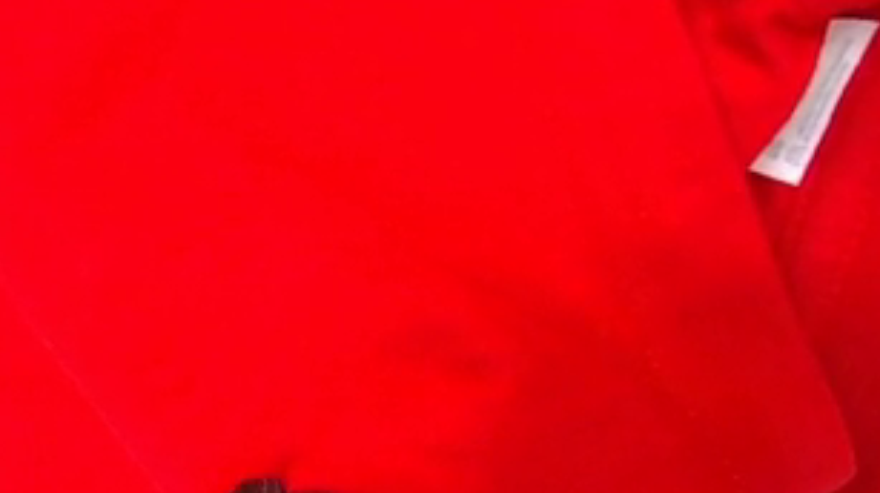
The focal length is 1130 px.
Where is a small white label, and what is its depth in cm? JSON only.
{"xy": [812, 98], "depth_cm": 16.3}
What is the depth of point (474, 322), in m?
0.182
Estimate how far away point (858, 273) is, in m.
0.166
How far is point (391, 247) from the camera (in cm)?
18.5
